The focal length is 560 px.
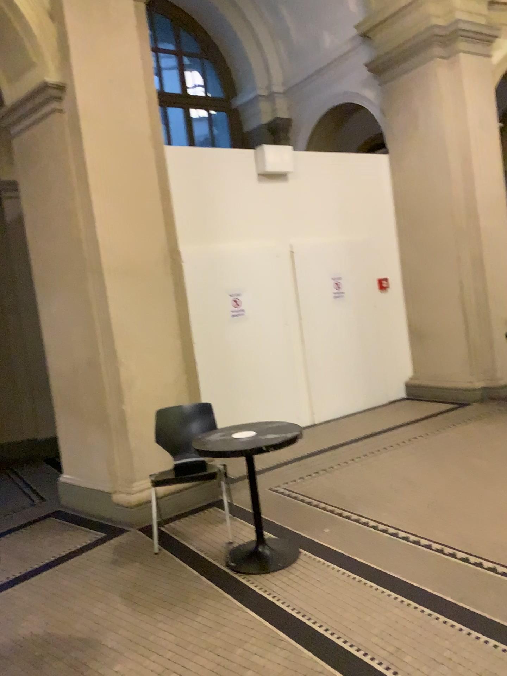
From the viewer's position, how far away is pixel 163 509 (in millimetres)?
4109

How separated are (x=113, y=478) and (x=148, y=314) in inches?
49.3

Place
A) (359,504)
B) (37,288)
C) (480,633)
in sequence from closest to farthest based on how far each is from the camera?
(480,633)
(359,504)
(37,288)

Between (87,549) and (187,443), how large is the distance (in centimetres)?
93

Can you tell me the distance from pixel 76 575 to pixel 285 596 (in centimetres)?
131

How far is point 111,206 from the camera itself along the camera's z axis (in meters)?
4.11

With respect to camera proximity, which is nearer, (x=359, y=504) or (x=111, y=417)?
(x=359, y=504)

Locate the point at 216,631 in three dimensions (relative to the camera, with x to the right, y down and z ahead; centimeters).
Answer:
(-17, 139, 259)

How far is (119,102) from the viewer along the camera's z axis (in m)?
4.14

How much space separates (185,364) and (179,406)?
0.39 m

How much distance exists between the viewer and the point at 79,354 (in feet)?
14.2

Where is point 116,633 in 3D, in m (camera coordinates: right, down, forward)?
(-0.65, 1.44, 2.67)

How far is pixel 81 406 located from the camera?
14.4ft

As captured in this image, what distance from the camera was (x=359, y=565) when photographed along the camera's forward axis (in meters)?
3.01

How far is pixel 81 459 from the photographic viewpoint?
446cm

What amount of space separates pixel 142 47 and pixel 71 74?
63cm

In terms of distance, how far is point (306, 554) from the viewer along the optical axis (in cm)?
321

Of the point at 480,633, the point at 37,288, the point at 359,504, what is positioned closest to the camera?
the point at 480,633

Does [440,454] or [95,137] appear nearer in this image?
[95,137]

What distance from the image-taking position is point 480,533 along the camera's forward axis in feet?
10.5

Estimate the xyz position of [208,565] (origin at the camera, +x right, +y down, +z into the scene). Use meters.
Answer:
(-0.25, 1.36, 3.25)

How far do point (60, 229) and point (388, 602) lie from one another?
11.1 feet

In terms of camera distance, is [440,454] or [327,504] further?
[440,454]
